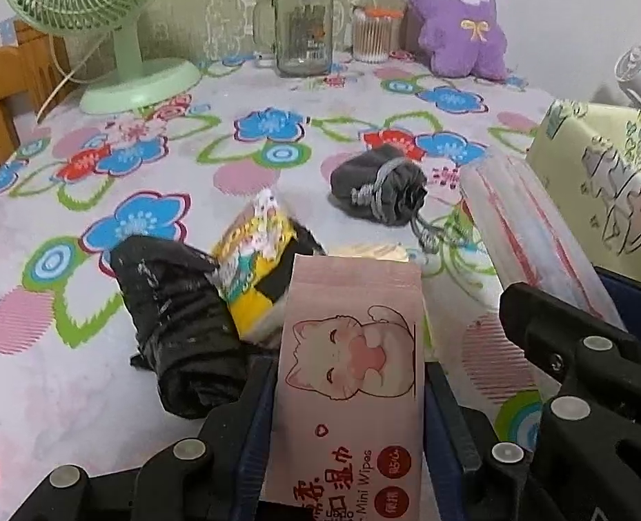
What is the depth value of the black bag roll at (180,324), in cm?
around 18.1 cm
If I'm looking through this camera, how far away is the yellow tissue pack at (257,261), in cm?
around 20.0 cm
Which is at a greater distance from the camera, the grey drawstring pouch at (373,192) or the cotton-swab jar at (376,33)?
the cotton-swab jar
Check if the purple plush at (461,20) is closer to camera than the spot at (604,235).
no
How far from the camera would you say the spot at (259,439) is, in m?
around 0.089 m
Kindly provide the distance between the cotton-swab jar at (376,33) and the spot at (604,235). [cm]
around 48.9 cm
